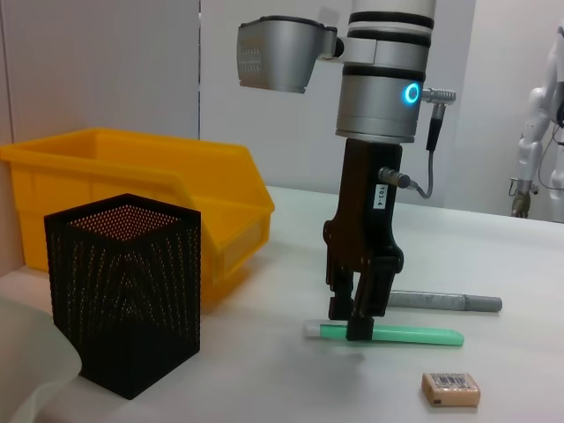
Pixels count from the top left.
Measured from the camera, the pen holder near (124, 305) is 32.4 centimetres away.
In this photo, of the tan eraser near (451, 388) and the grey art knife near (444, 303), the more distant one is the grey art knife.
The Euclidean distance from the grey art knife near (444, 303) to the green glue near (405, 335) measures 8.0 centimetres.
